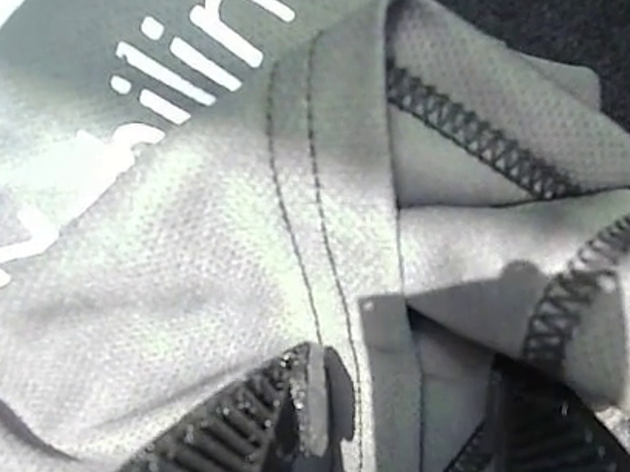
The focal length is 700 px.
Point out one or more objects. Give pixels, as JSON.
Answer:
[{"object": "grey shirt", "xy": [93, 212]}]

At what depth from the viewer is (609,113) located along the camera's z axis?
0.15 meters

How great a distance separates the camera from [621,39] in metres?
0.15

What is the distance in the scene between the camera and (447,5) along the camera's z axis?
14.7 cm

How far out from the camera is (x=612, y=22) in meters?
0.14
